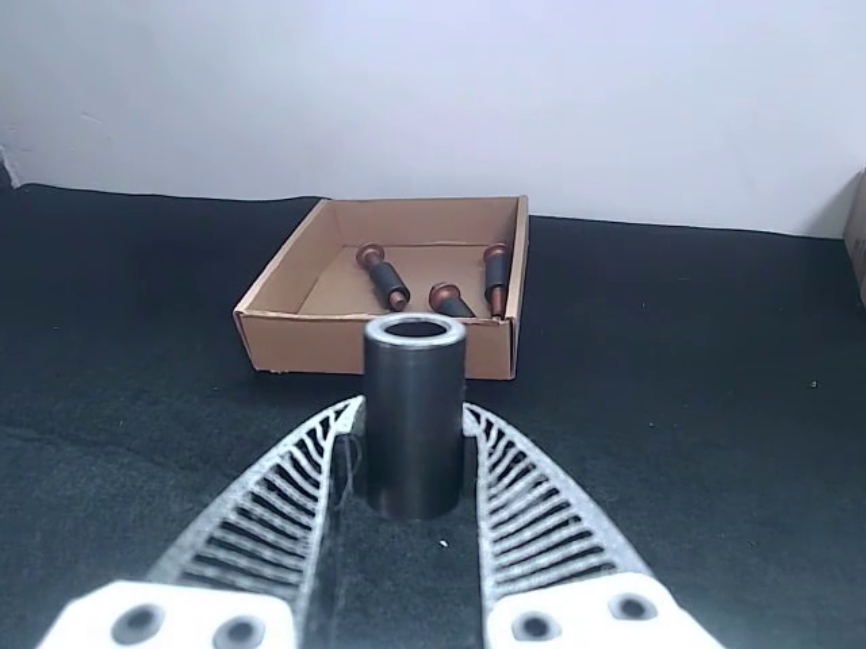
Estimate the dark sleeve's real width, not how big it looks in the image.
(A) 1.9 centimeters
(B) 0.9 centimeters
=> (A)
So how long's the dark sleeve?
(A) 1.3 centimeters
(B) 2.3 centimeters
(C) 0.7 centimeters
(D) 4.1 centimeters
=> (D)
